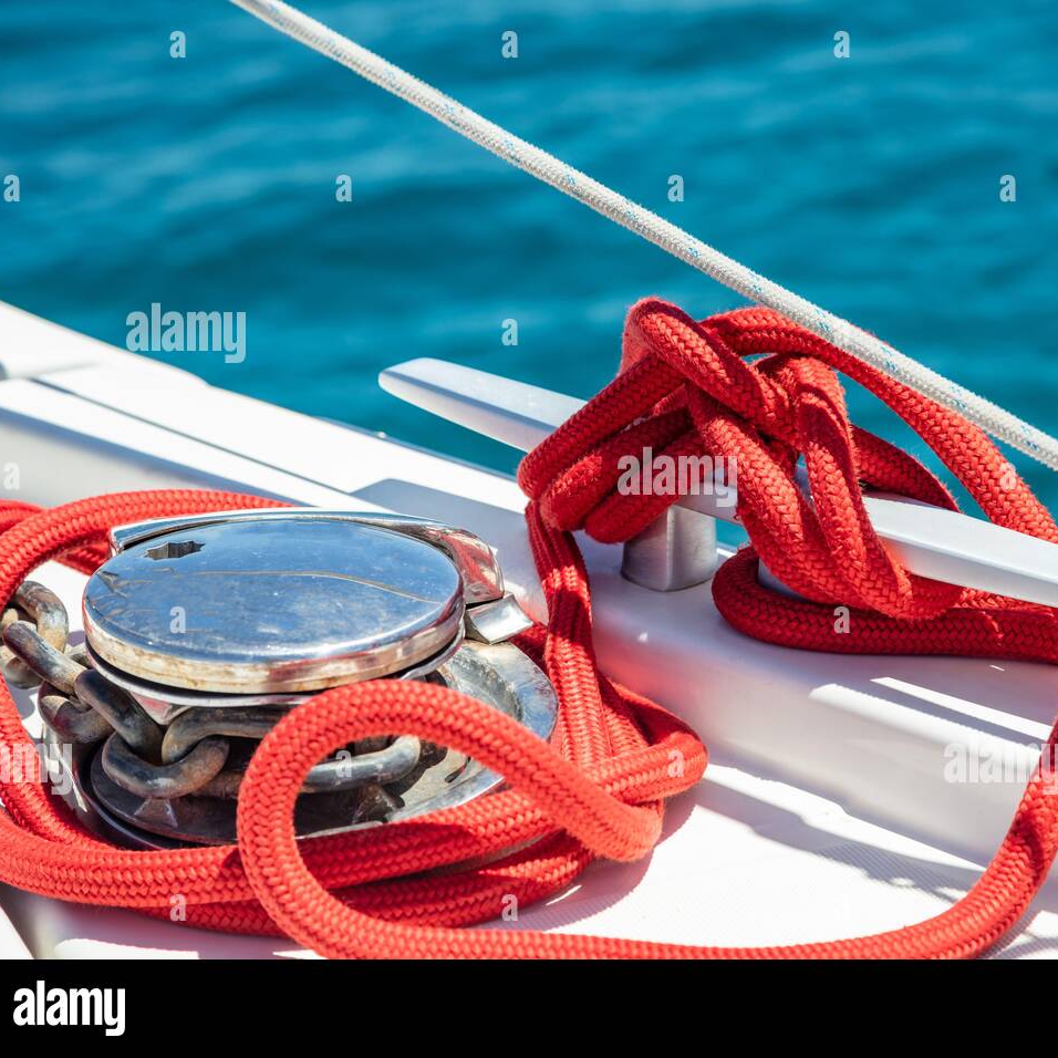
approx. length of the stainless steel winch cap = 0.134 metres
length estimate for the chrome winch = 0.186 metres
